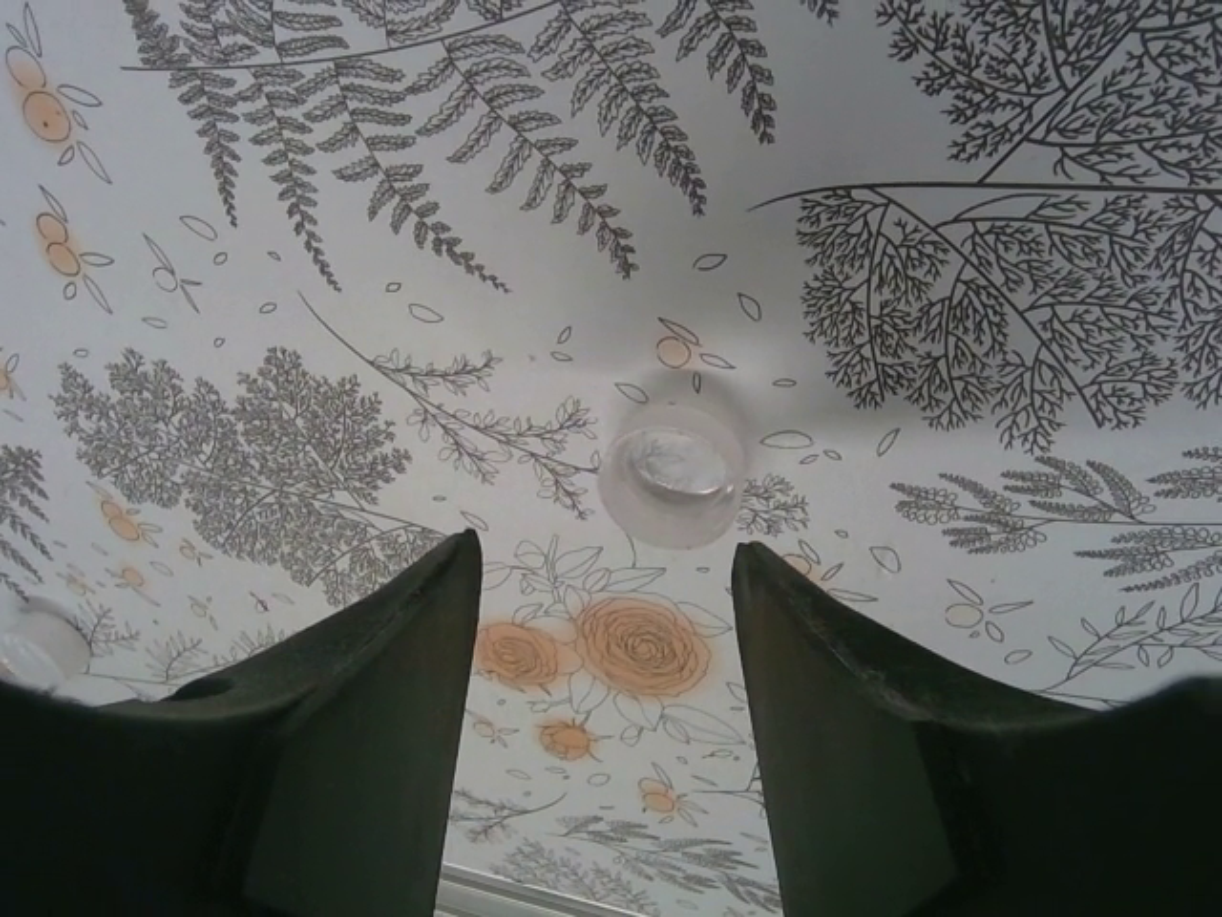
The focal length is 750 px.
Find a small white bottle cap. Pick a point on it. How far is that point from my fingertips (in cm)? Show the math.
Where the fingertips would meet: pixel (605, 552), depth ~ 14.9 cm
Small white bottle cap: pixel (673, 469), depth ~ 17.9 cm
Forward = object depth - fingertip depth = 17.9 - 14.9 = 3.0 cm
Right of the fingertips ~ 1.6 cm
Down from the fingertips ~ -1.6 cm
Total distance = sqrt(forward**2 + right**2 + down**2) = sqrt(3.0**2 + 1.6**2 + (-1.6)**2) = 3.8 cm
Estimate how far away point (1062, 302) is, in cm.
13.6
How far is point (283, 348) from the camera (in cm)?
19.1
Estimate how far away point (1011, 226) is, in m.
0.132
